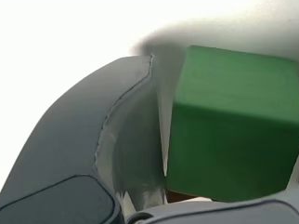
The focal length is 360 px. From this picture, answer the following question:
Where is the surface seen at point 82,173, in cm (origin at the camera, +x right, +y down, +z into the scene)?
(-1.4, 1.3, 7.7)

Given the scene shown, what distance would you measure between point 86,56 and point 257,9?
2.82 inches

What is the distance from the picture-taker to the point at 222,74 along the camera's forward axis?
0.392 feet

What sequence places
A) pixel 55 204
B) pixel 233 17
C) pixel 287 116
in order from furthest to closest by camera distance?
pixel 233 17, pixel 287 116, pixel 55 204

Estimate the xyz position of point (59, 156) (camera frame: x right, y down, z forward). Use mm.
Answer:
(-20, 10, 81)

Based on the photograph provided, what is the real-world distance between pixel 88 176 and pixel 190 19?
79 mm

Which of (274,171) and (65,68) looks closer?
(274,171)

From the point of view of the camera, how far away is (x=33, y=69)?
164 mm

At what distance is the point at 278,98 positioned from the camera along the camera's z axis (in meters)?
0.109

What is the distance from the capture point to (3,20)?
0.152 meters

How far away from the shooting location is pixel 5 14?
0.150 metres

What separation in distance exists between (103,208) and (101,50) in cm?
9.2

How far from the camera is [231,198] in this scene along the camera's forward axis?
0.119 m

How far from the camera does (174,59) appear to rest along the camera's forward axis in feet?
0.475

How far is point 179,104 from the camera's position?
107 millimetres

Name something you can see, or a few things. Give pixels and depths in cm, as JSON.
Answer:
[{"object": "green cube", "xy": [236, 123], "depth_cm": 10.4}]

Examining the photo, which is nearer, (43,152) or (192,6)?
(43,152)
